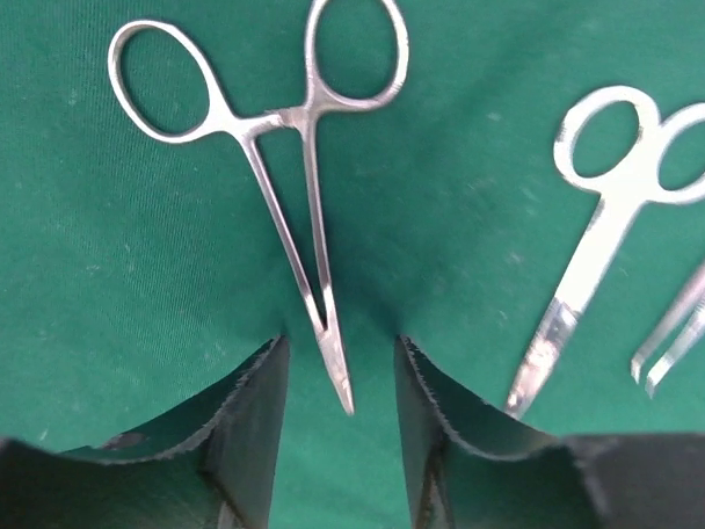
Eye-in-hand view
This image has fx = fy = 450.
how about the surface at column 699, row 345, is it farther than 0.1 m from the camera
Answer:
yes
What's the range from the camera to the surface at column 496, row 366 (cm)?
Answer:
about 16.5 cm
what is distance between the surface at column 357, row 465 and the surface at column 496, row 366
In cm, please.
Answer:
about 7.7 cm
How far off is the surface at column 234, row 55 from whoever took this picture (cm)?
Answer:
about 10.8 cm
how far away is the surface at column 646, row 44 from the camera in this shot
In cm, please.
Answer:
about 10.9 cm
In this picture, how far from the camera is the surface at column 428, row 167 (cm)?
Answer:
about 12.4 cm
